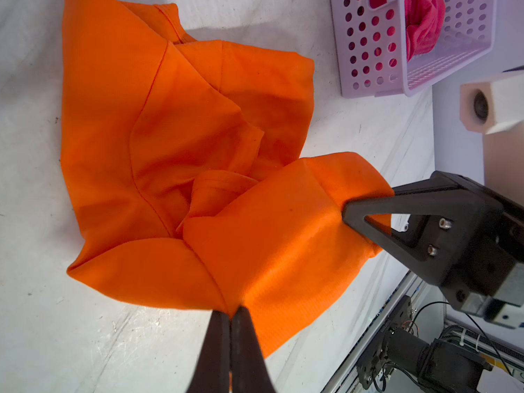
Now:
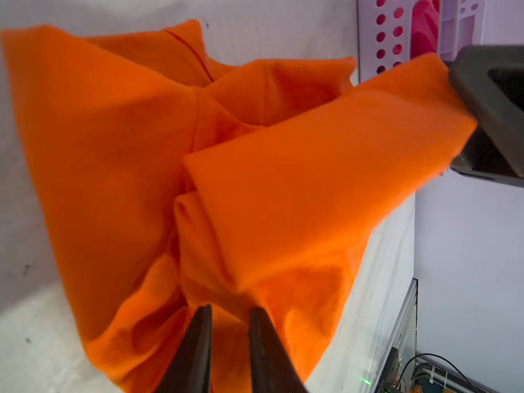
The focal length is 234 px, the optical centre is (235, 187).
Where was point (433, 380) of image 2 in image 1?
[463, 342]
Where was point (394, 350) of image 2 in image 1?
[406, 297]
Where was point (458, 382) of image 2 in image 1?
[493, 345]
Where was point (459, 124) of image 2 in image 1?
moved
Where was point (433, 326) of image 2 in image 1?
hidden
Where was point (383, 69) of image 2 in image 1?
[348, 1]
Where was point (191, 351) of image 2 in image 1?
on the gripper
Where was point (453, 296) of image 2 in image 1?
hidden
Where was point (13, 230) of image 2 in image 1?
[48, 96]
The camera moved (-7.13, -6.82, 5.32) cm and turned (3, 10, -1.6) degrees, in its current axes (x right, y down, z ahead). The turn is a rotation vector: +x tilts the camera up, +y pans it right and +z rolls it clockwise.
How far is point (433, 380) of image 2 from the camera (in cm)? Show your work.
Same point in image 1: (463, 342)
Lens distortion: small, but non-square pixels can throw off triangulation
Estimated depth ≈ 68.9 cm
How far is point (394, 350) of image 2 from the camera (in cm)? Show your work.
Same point in image 1: (406, 297)
Lens distortion: small, but non-square pixels can throw off triangulation
Estimated depth ≈ 51.7 cm
